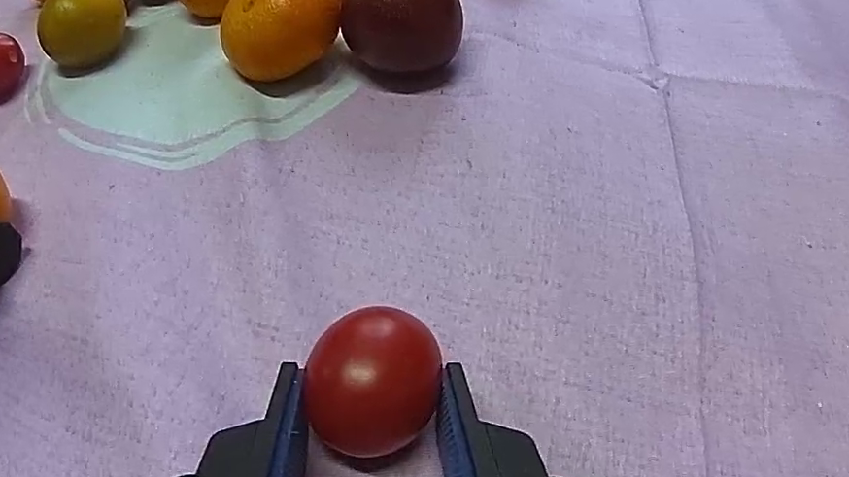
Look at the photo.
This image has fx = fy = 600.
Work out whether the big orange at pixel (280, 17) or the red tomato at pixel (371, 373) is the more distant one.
the big orange
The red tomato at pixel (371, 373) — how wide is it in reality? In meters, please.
0.025m
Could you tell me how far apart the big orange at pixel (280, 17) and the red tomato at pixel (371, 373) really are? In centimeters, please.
12.8cm
